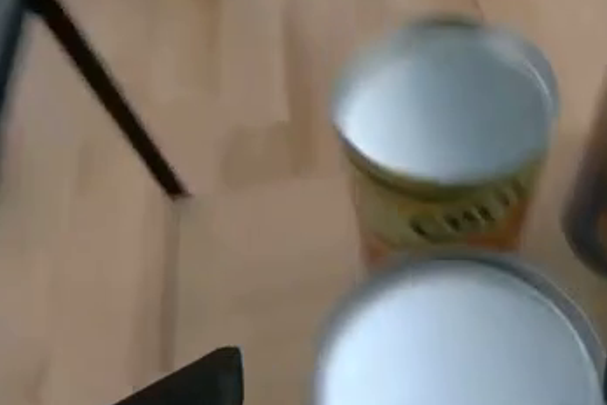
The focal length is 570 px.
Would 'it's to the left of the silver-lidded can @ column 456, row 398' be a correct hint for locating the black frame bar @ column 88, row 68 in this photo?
yes

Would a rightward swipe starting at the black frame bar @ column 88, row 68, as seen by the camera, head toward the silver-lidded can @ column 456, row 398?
yes

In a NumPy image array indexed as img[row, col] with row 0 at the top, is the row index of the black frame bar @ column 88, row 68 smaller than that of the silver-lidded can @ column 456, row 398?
yes

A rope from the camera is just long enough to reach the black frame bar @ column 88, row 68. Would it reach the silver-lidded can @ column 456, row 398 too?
yes

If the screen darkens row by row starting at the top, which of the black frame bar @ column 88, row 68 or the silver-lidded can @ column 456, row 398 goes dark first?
the black frame bar

